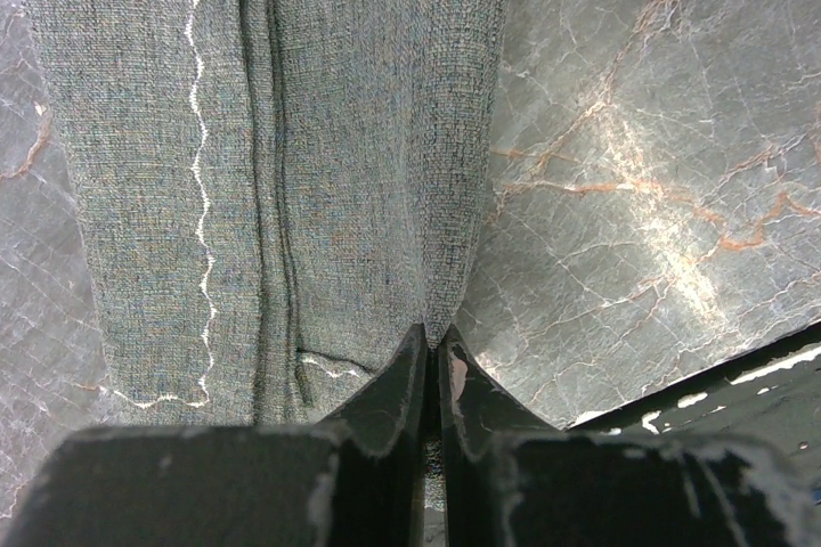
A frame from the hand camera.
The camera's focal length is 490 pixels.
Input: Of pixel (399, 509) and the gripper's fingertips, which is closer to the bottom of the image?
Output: pixel (399, 509)
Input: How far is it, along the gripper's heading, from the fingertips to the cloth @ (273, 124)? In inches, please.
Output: 2.6 in
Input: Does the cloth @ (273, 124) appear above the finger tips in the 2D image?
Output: yes
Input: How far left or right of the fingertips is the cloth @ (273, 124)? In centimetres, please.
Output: 5.5 cm left
